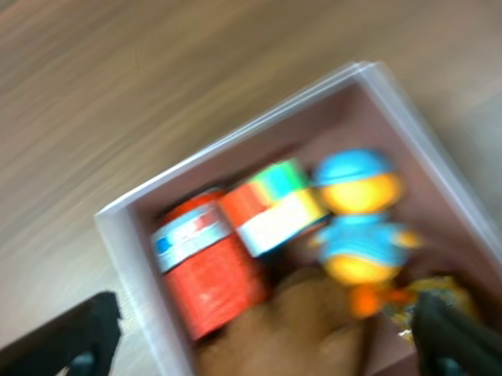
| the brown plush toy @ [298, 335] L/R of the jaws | Right |
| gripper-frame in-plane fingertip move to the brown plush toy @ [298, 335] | Right by 0.02 metres and down by 0.09 metres |
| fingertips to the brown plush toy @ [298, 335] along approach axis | 0.07 metres |
